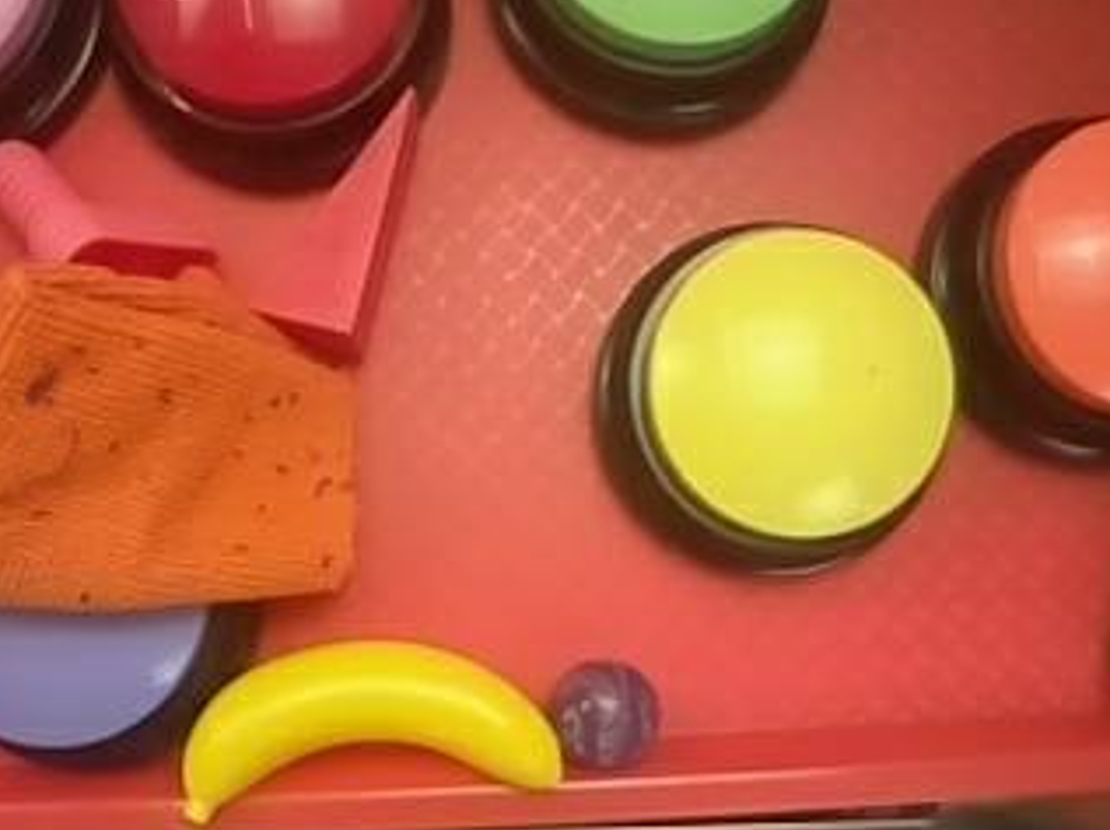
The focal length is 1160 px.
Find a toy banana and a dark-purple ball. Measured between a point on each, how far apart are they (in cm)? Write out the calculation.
Toy banana: at (369, 723), depth ≈ 26.8 cm
Dark-purple ball: at (611, 709), depth ≈ 27.0 cm
Gap across the image ≈ 5.6 cm
Depth gap = 27.0 − 26.8 = 0.2 cm
Total distance = √(gap across the image² + depth gap²) = √(5.6² + 0.2²) = 5.6 cm
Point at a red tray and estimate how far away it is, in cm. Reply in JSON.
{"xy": [460, 351], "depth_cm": 29.4}
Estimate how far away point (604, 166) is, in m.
0.30
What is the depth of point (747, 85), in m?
0.29
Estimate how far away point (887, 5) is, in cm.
30.0
